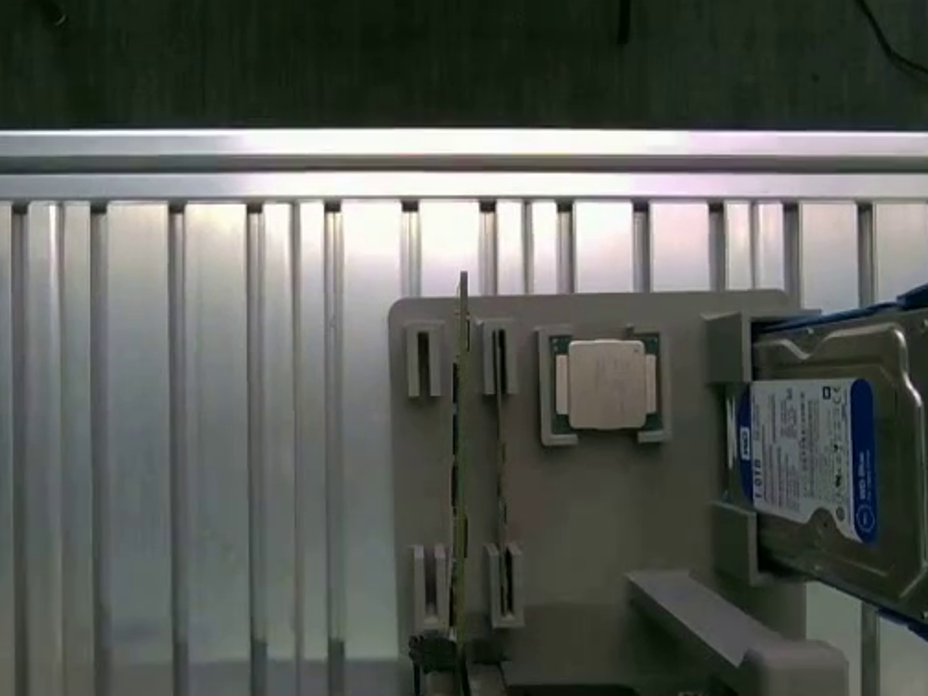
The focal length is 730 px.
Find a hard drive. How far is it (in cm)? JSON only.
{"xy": [868, 468], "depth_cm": 25.3}
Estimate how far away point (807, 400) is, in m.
0.29
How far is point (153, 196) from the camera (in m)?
0.37
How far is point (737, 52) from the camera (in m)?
1.25
